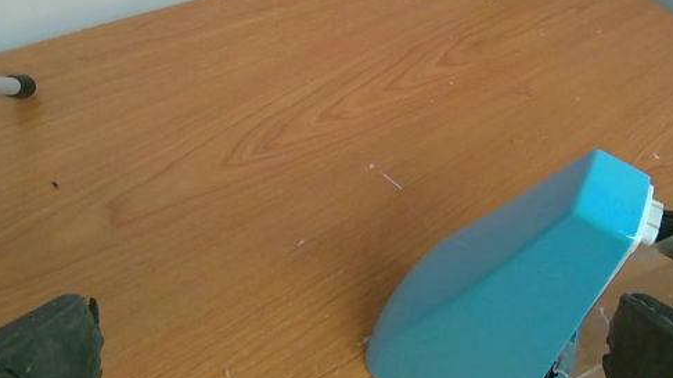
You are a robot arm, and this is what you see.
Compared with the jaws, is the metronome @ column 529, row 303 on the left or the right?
Going by the photo, right.
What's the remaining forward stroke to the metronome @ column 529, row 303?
About 111 millimeters along the axis.
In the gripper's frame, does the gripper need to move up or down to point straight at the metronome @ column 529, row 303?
It's down in the gripper's frame.
